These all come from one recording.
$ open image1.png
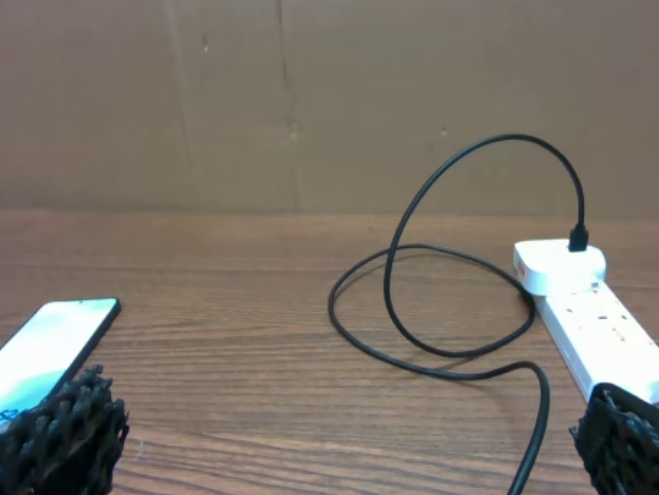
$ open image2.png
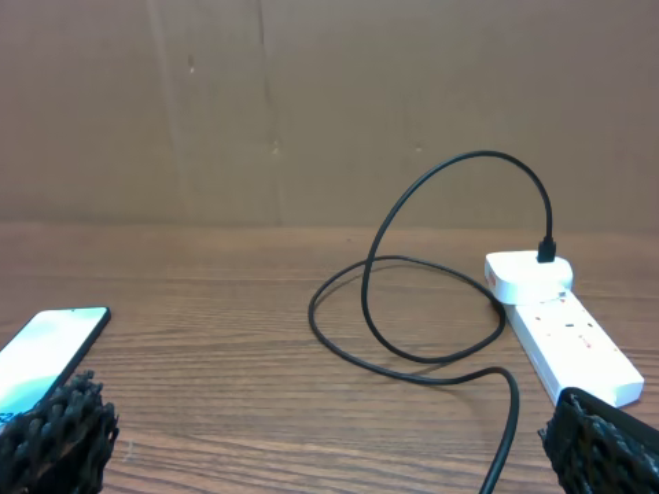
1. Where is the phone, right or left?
left
